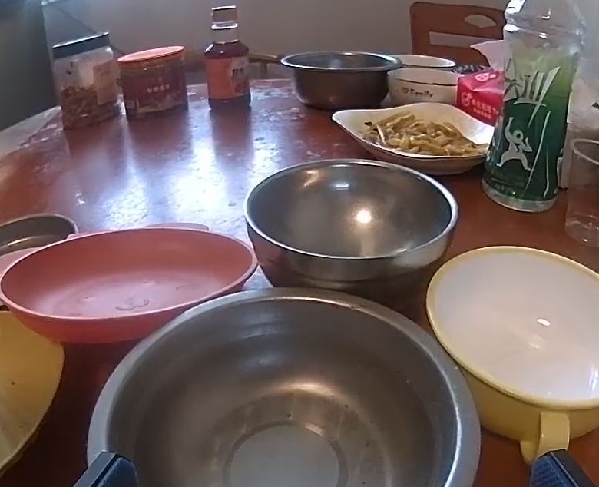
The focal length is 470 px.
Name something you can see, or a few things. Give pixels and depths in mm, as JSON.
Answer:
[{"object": "big bowl", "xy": [283, 445], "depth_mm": 197}, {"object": "tabletop", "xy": [163, 162], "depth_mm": 502}]

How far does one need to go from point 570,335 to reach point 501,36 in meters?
1.239

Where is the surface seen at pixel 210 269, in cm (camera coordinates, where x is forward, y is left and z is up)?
(28.5, 5.4, -1.5)

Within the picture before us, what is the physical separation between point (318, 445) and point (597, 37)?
119.1cm

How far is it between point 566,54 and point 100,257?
0.366 m

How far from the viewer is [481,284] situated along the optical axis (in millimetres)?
240

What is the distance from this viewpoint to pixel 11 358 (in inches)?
9.42

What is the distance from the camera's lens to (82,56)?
24.73 inches

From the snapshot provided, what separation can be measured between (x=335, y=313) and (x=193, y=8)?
144.1cm

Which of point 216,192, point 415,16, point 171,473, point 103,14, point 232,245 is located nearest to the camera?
point 171,473

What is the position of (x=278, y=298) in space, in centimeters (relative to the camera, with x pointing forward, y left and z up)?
(22.0, 1.0, -2.5)

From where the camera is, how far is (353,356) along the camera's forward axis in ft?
0.689

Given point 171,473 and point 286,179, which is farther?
point 286,179

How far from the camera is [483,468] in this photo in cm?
18.0

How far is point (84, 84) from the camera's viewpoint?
647 mm

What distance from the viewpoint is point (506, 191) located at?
0.377m

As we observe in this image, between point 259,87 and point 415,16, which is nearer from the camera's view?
point 259,87

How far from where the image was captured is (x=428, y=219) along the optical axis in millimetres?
268
